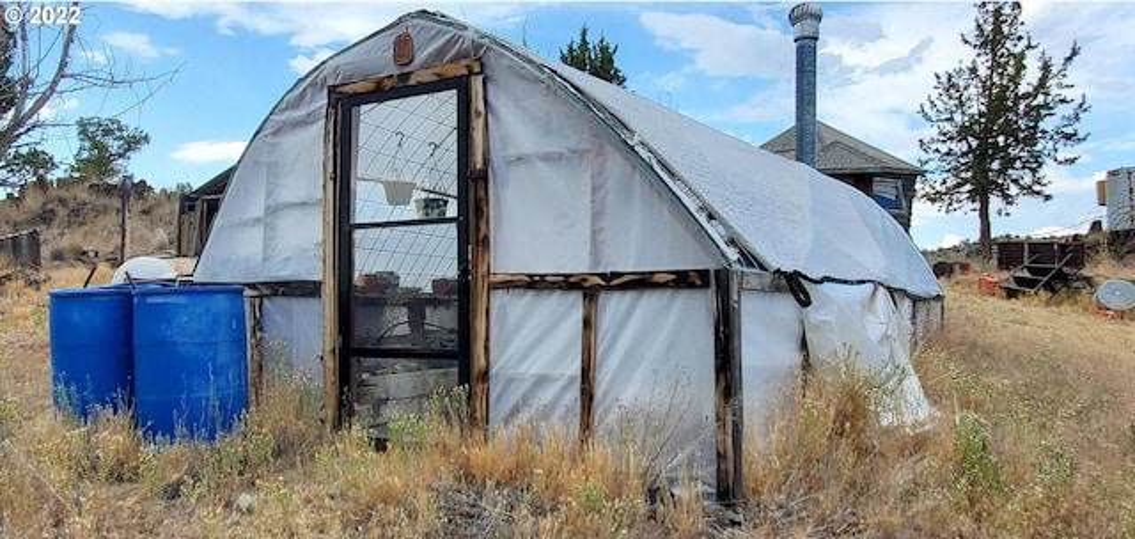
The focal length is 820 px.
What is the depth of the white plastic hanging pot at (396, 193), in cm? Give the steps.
Edge pixels: (381, 184), (415, 184)
True size ~ 24.1 cm
Size in pixels = 415 - 381 = 34 px
Distance from the camera = focal length * true size / size in pixels = 820 * 24.1 / 34 = 581.2 cm
